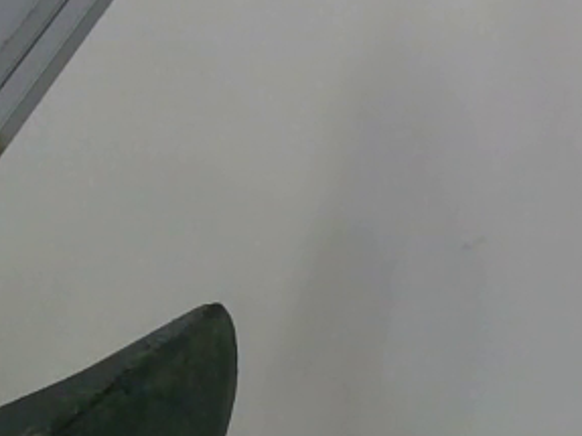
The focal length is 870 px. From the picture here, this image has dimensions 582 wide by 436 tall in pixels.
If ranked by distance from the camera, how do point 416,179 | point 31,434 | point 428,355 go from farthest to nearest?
point 416,179
point 428,355
point 31,434

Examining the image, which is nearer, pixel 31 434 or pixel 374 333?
pixel 31 434

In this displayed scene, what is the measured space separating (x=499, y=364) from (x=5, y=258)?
15.7 centimetres

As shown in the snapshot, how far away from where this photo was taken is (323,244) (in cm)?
27.8

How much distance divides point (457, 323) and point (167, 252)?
9.4cm

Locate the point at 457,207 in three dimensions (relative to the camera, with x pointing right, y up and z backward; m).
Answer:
(0.054, 0.003, -0.276)

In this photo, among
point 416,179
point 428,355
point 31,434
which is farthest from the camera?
point 416,179

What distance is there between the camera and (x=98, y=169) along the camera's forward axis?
0.310 meters

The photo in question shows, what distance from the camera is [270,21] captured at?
337 millimetres

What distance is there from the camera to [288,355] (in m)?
0.258

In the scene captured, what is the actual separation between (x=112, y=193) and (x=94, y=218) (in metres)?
0.010

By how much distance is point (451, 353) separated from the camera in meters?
0.248

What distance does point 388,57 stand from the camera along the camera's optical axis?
31.8 cm

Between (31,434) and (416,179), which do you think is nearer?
(31,434)

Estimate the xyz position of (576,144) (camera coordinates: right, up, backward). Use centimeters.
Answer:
(9.6, 2.5, -28.1)

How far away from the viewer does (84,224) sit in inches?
11.74

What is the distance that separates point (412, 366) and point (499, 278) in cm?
3.8

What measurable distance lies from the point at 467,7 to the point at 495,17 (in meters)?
0.012

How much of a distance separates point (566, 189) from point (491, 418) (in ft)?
0.269

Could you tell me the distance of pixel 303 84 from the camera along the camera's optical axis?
31.7cm

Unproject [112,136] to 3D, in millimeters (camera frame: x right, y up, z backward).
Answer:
(-57, 27, -317)

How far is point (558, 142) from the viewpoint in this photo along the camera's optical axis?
0.283 metres
